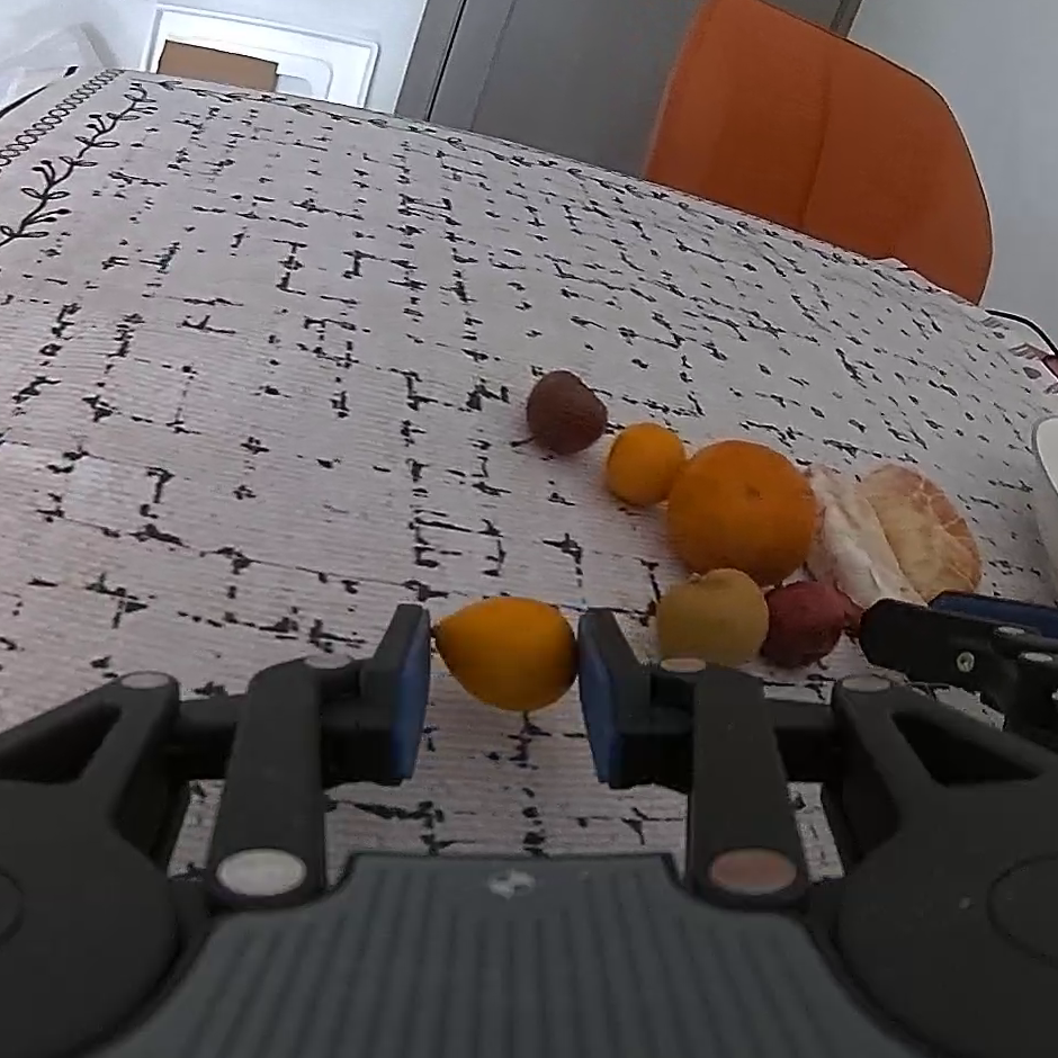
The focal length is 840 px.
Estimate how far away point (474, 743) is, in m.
0.166
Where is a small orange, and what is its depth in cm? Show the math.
Pixel: (643, 464)
Edges: (621, 503), (662, 427)
Span in pixels = √((662 - 621)² + (503 - 427)²) = 86 px
True span ≈ 2.5 cm
Distance = focal length · true span / span in pixels = 840 · 2.5 / 86 = 24.4 cm
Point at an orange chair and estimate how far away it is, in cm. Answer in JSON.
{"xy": [822, 140], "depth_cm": 82.6}
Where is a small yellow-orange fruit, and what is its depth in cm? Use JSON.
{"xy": [504, 652], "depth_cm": 14.3}
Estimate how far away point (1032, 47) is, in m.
1.087
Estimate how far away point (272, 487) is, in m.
0.207
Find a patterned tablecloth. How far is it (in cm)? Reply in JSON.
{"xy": [180, 376], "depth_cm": 22.5}
